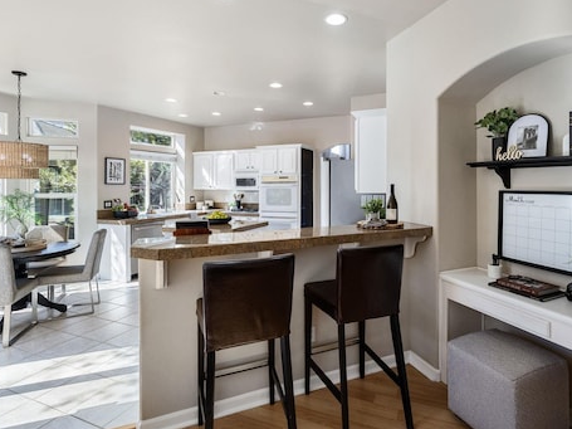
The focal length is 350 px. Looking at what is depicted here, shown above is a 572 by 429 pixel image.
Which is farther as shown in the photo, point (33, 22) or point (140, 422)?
point (33, 22)

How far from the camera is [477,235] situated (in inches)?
94.4

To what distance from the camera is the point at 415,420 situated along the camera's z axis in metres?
2.03

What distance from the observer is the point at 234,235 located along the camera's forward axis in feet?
7.22

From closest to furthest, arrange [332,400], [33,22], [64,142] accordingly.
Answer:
[332,400] < [33,22] < [64,142]

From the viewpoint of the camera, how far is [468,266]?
93.9 inches

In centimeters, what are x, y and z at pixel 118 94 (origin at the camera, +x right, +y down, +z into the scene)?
(-228, -167, 498)

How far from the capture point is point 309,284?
225 cm

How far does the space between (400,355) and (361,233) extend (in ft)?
2.40

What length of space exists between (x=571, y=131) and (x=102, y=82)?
4.73m

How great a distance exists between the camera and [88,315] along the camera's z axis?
4197mm

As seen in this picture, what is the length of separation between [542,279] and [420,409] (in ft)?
3.58

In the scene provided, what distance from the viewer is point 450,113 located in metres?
2.27

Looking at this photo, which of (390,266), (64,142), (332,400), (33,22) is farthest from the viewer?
(64,142)

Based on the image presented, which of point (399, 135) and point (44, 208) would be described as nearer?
point (399, 135)

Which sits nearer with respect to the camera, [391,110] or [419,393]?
[419,393]

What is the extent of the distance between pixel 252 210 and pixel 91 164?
2.77m

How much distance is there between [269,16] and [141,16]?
3.07 ft

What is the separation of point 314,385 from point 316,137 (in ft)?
15.5

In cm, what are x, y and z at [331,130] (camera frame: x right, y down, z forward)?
(85, -155, 618)

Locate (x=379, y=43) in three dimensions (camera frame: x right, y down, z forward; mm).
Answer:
(826, -1507, 2887)

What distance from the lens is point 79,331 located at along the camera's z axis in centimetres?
375

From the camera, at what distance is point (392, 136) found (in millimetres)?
2758
